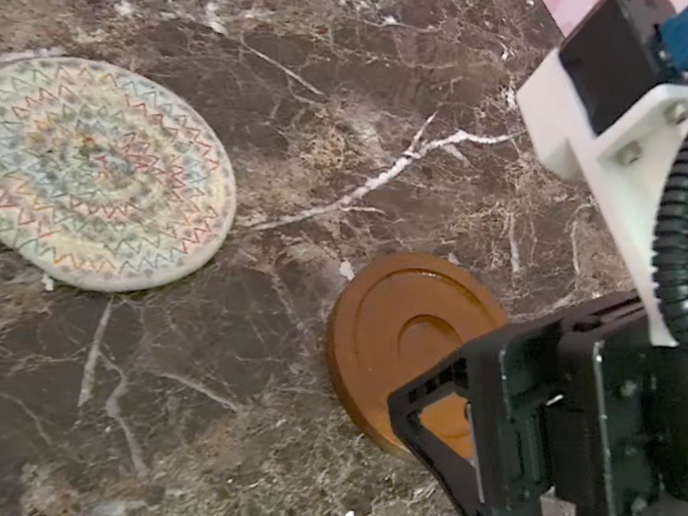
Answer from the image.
[INFO] measured depth of the point at 270,158: 14.1 in
[INFO] 3D dist the point at 270,158 to the point at 655,441: 9.9 in
[INFO] sensor-to-point at 120,127 distance: 13.0 in
[INFO] farther from lens, the point at 78,415 or the point at 655,441: The point at 78,415
[INFO] viewer distance to the point at 561,463: 6.4 in
[INFO] relative depth the point at 346,226 wrt the point at 66,432: 3.5 in
[INFO] distance from the point at 561,463 to the point at 78,415: 7.5 in
